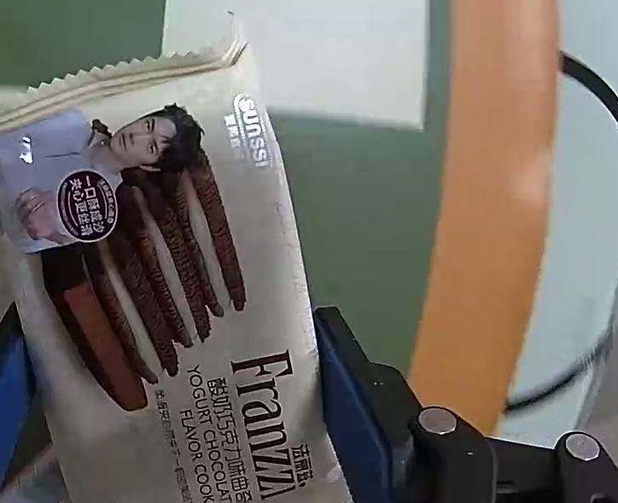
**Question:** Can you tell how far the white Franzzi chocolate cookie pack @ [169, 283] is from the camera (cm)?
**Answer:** 9.3 cm.

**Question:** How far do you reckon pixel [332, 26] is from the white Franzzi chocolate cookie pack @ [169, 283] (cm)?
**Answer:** 7.4 cm.

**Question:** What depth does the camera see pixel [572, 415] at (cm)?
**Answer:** 16.0 cm.

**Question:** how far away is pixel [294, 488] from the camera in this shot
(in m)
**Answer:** 0.105 m.

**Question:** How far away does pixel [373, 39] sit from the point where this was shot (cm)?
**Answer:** 12.4 cm.

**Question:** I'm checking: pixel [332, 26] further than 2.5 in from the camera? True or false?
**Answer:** True.

